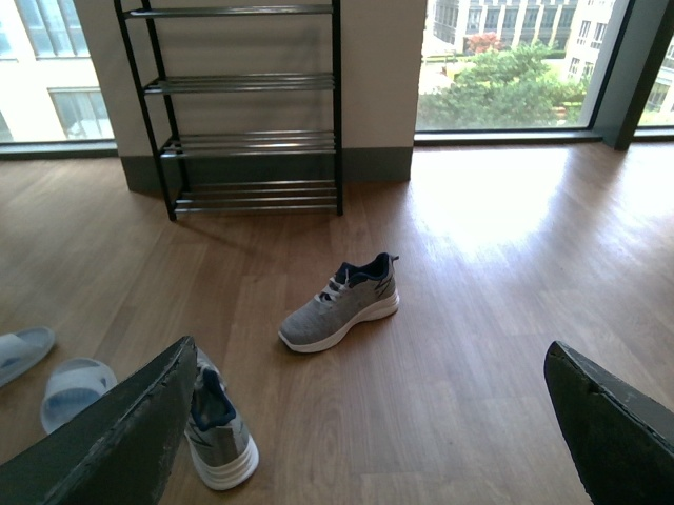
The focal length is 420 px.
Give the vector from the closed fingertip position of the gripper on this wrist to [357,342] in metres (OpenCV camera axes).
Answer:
(0.031, 0.138, 0.694)

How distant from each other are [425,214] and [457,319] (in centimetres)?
45.5

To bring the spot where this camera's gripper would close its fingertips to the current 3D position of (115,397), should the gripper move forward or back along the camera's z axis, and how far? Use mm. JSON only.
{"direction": "back", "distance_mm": 25}

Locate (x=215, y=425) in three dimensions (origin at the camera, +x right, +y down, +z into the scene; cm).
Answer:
(-14.8, 20.4, 50.7)

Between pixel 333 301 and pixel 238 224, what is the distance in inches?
20.15

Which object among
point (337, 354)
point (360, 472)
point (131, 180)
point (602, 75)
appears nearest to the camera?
point (360, 472)

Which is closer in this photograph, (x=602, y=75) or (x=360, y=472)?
(x=360, y=472)

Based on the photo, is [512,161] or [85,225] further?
[512,161]

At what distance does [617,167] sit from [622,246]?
0.621 meters

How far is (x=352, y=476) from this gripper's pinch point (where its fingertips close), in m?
0.563

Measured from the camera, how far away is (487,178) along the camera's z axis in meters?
1.449

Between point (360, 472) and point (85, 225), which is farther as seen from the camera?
point (85, 225)

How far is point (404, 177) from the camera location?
141.3cm

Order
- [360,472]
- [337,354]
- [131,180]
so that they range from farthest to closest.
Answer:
[131,180]
[337,354]
[360,472]

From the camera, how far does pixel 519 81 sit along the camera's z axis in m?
1.680

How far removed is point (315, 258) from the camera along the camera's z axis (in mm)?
1032

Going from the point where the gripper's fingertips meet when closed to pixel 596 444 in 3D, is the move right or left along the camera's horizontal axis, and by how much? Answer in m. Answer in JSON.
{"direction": "right", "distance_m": 0.043}

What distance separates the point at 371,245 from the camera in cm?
107.8

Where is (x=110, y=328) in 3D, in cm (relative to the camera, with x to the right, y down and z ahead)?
(-44.8, 14.1, 82.2)

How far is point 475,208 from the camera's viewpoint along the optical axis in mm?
1258

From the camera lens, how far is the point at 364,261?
1018 millimetres

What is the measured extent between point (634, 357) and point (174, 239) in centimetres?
106.3

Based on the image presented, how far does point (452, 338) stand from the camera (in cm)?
80.1

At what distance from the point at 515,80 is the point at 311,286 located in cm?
132.5

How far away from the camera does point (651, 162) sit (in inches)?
62.47

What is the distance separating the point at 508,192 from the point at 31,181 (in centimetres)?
161.1

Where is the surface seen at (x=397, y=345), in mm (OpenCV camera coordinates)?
(113, 165, 786)
